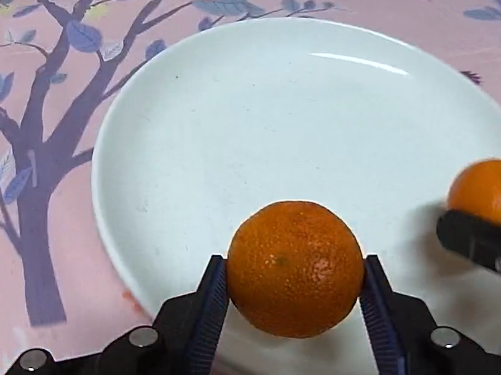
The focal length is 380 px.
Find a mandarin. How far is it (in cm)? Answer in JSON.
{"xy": [295, 268], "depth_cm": 10.5}
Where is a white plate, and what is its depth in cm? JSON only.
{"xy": [274, 138], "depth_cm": 22.6}
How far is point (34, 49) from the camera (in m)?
0.250
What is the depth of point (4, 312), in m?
0.135
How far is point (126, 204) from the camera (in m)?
0.160
